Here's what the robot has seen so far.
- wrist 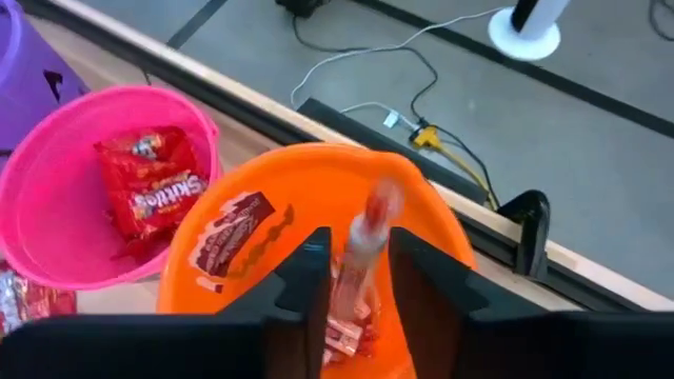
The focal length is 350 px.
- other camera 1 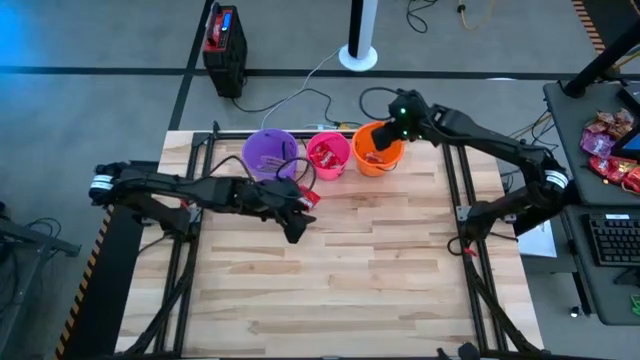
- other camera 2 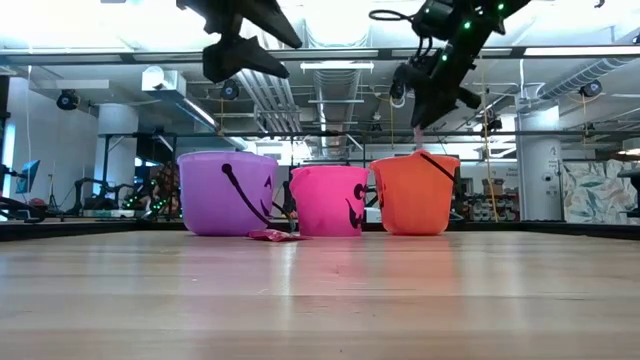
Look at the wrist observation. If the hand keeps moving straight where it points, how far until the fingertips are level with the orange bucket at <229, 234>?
About 10.1 centimetres.
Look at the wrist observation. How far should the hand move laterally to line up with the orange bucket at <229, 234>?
Left: 7.9 centimetres.
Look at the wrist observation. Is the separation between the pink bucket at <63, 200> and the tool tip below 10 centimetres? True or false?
False.
